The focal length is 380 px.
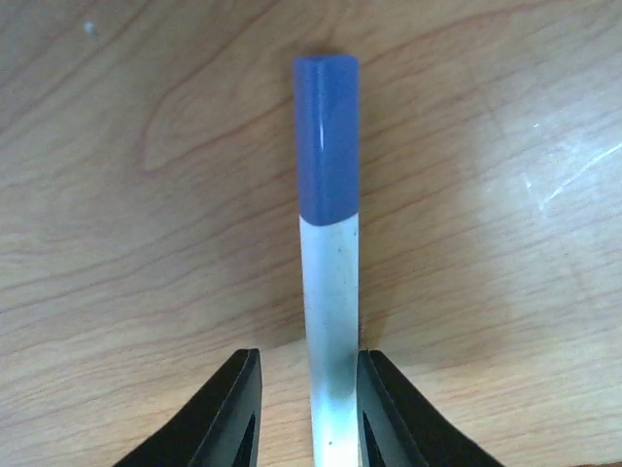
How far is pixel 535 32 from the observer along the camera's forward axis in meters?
0.07

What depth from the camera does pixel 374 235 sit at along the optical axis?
0.09m

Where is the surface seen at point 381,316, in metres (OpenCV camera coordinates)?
(0.018, 0.020, 0.095)

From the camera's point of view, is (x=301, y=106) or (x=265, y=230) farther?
(x=265, y=230)

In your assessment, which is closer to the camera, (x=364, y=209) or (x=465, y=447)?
(x=465, y=447)

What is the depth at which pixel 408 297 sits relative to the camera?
0.300ft

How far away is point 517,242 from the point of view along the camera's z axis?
0.08m

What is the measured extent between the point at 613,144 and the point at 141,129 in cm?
9.6

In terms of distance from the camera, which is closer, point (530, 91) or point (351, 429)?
point (530, 91)

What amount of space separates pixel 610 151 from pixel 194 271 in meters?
0.09

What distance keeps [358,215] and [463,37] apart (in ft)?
0.12

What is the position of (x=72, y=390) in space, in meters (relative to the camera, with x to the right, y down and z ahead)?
(-0.079, 0.052, 0.127)

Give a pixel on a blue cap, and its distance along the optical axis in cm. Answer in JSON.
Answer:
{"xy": [328, 156], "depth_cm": 7.0}

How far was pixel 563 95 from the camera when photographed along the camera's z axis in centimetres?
6.9

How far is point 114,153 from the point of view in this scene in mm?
89

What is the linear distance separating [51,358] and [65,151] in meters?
0.07

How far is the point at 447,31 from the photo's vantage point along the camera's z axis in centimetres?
6.8

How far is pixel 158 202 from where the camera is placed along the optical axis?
9.2 centimetres
